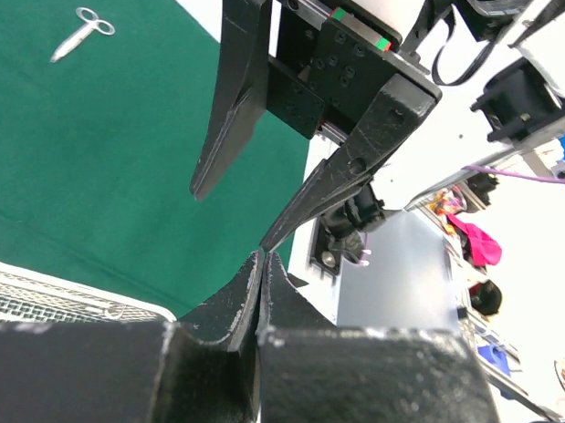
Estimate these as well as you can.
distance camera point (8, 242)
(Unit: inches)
13.6 inches

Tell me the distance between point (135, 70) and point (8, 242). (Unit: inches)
12.8 inches

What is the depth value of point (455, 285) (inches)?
37.9 inches

